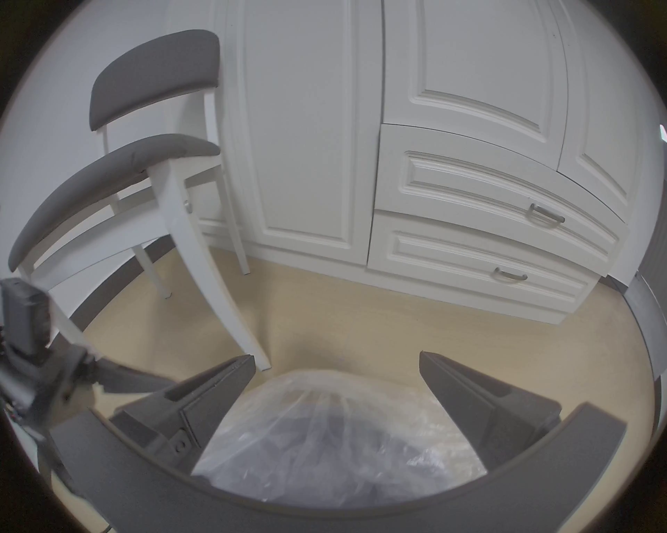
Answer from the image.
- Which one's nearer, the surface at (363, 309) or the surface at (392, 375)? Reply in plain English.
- The surface at (392, 375) is closest.
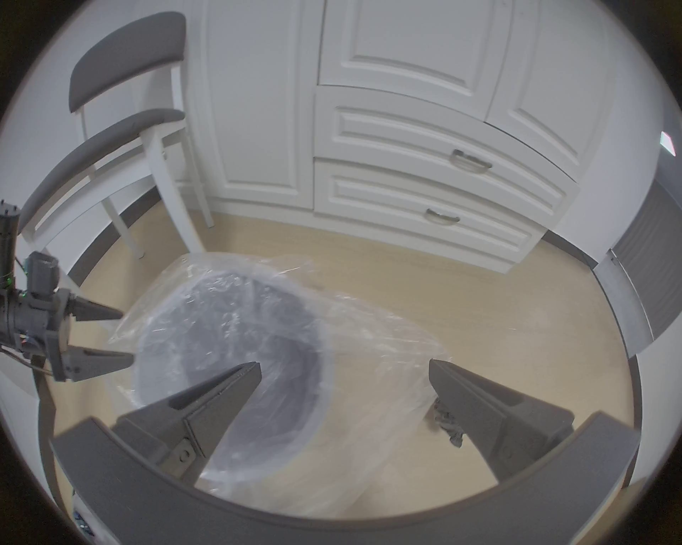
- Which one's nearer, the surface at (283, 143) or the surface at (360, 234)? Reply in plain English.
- The surface at (283, 143) is closest.
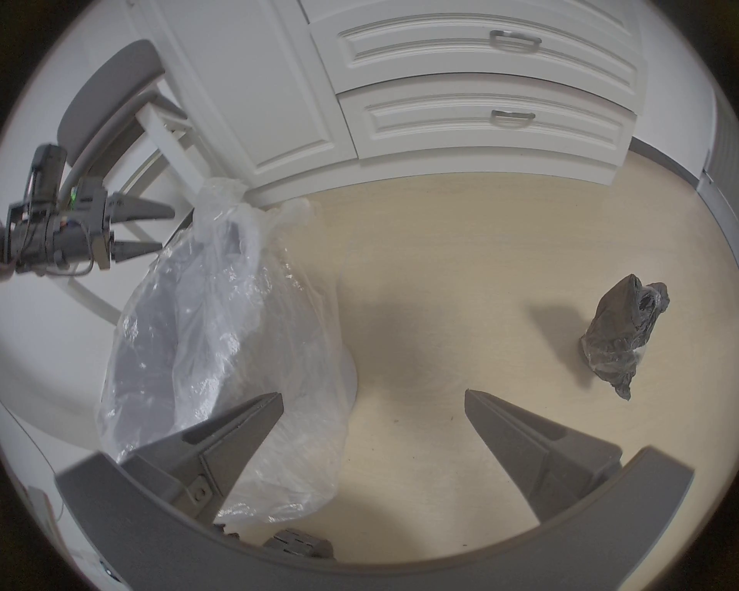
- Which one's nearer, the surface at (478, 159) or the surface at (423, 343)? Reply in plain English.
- The surface at (423, 343) is closest.
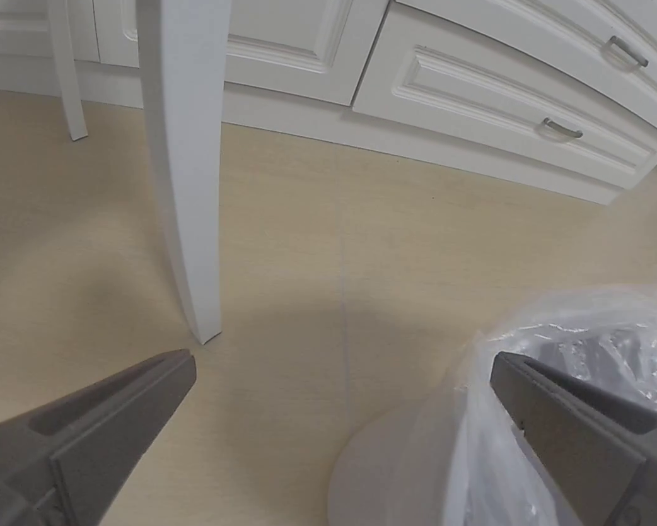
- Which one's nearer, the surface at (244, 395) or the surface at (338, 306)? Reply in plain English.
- The surface at (244, 395) is closest.
